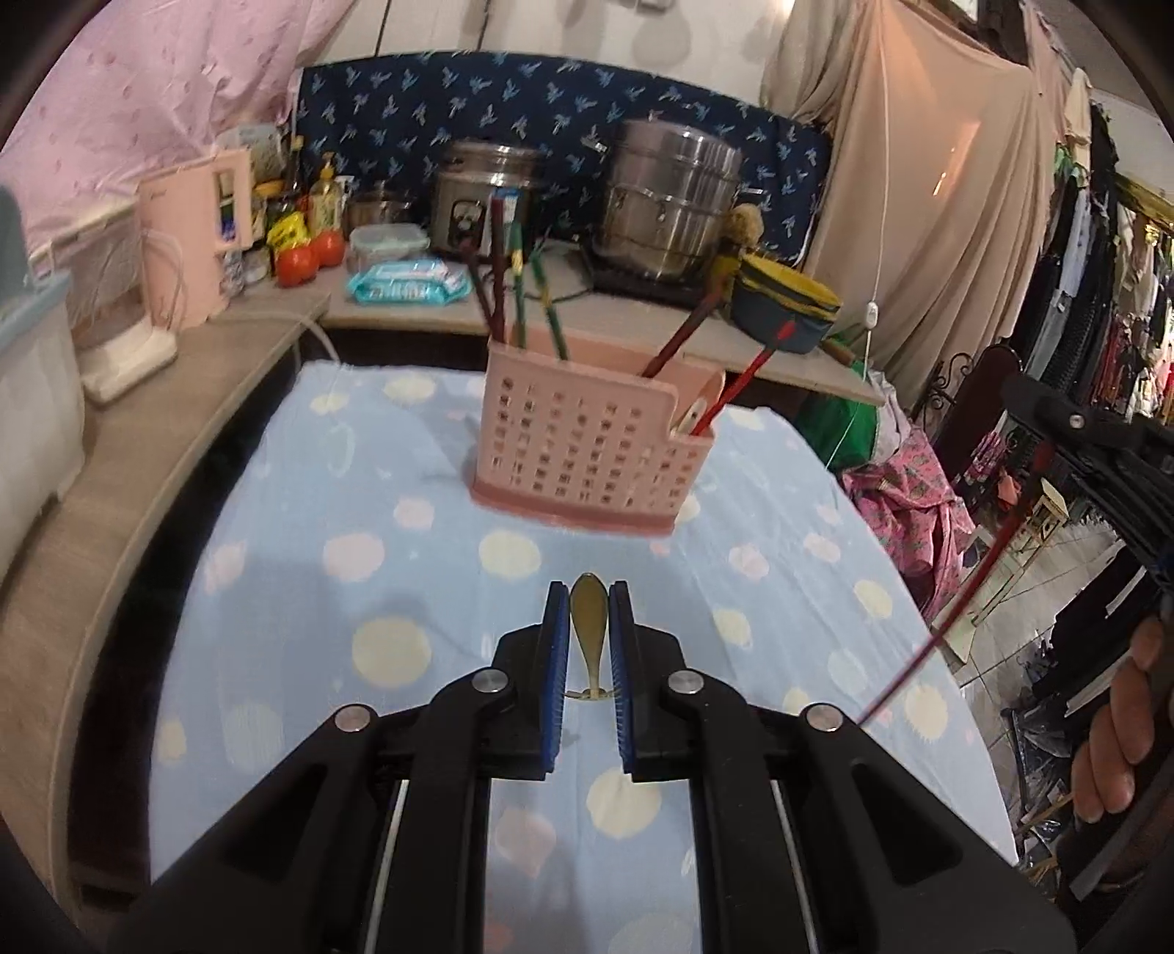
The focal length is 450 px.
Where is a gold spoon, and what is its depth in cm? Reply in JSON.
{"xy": [588, 594], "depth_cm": 12.7}
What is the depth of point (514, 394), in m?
0.317
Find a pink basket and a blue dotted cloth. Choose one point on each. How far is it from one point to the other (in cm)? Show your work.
Pink basket: at (577, 445), depth: about 34.0 cm
Blue dotted cloth: at (352, 574), depth: about 29.2 cm
Offset in the image plane: about 18.9 cm
Depth offset = 34.0 - 29.2 = 4.8 cm
Total distance = sqrt(offset in the image plane^2 + depth offset^2) = sqrt(18.9^2 + 4.8^2) = 19.5 cm
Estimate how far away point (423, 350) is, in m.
0.655
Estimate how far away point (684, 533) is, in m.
0.411
